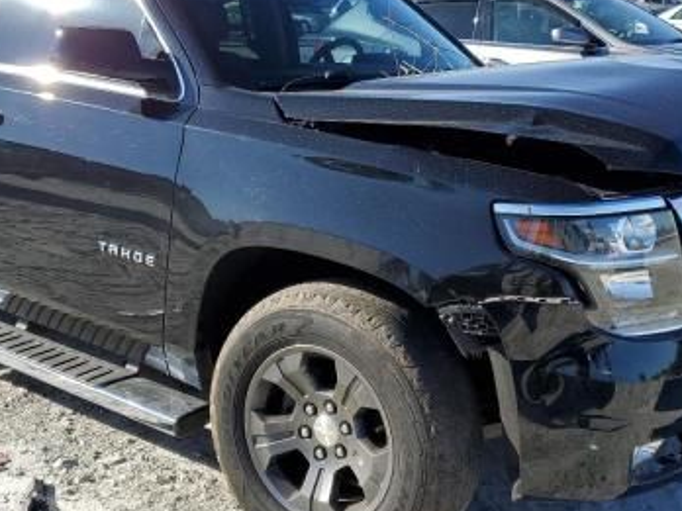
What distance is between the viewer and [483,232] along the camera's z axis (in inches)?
108

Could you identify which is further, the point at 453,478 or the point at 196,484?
the point at 196,484

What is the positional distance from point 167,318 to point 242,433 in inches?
19.0

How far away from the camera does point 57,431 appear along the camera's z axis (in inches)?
164

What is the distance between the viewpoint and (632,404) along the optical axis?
278cm

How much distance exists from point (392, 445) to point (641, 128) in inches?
44.2

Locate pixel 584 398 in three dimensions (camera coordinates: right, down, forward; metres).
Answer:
(0.66, 0.38, 2.77)

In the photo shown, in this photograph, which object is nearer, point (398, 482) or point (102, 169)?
point (398, 482)

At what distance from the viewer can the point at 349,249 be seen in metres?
2.92

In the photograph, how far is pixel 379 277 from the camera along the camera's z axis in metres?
2.93

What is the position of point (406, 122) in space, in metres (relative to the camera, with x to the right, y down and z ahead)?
(0.19, -0.38, 2.88)

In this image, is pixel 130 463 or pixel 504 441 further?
pixel 130 463

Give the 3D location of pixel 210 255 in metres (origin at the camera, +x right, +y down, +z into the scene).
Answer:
(-0.42, 0.00, 3.24)

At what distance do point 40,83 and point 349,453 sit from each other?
1813 mm

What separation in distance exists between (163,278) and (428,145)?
1050 millimetres

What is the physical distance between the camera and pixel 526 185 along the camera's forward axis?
108 inches

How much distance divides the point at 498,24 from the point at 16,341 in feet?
22.8

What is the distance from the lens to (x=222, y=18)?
3654 mm

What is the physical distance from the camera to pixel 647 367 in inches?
110

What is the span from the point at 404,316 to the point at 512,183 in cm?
50

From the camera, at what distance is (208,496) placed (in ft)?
12.1
